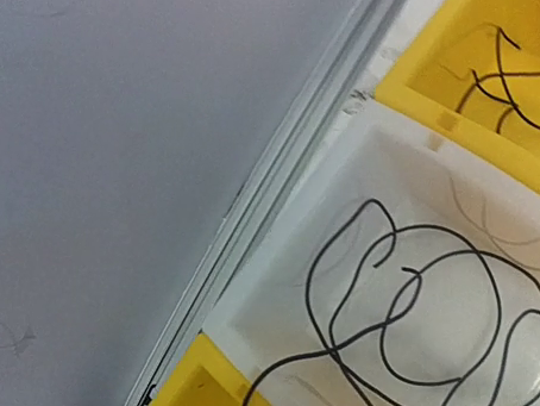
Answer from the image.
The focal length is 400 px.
Depth to the spot at 300,355, please. In millimeters, please. No need to be exact.
170

Depth to the spot at 155,330, please. In millimeters, please. No need to be exact.
317

Depth to the spot at 433,380, please. In millimeters, please. No need to be exact.
178

Depth to the spot at 462,273, please. In millimeters, please. No need to be exact.
188

Depth to the spot at 290,133, please. In millimeters, please. No need to be exact.
310

Depth to the spot at 220,50, please. In millimeters, please. No need to be exact.
255

